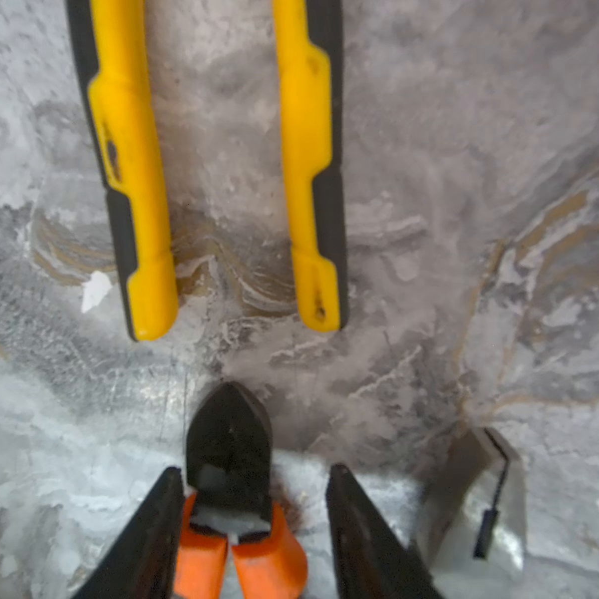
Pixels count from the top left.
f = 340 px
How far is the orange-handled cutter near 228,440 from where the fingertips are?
About 0.018 m
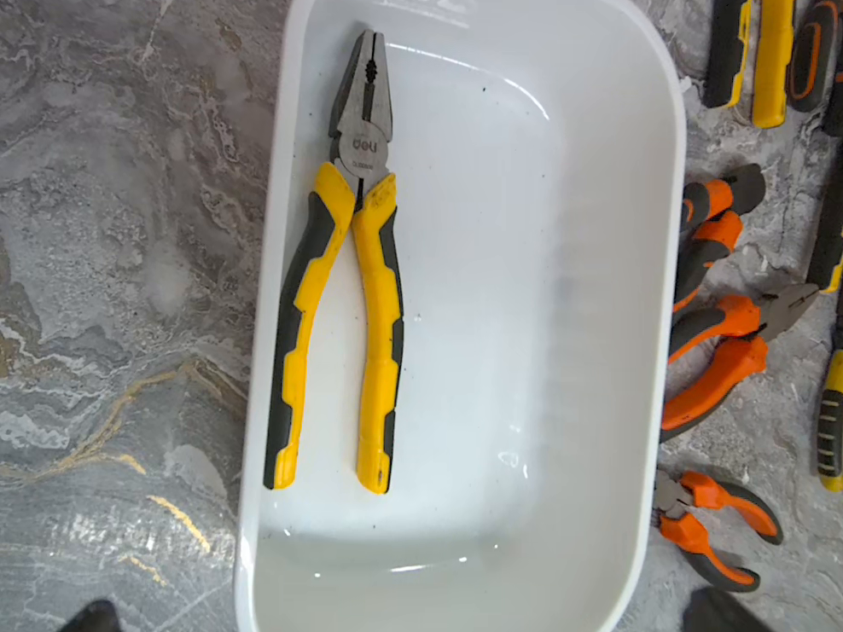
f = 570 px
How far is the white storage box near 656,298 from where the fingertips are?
About 0.172 m
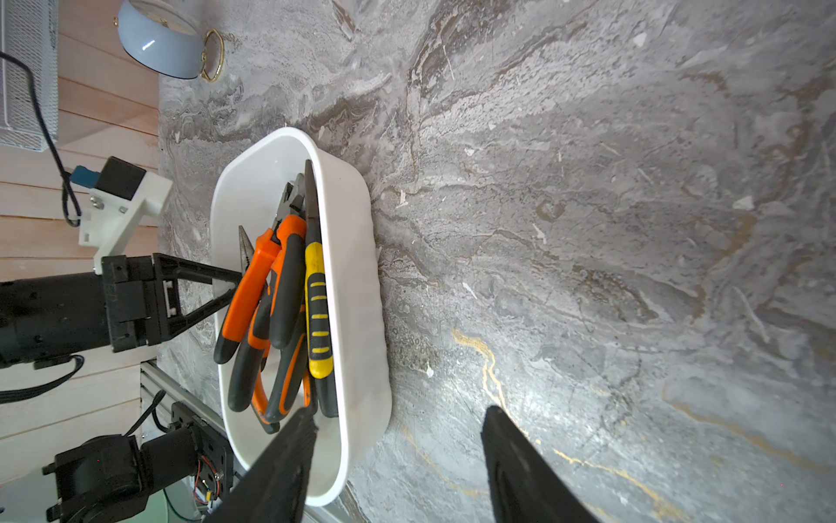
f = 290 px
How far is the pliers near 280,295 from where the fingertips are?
About 0.135 m
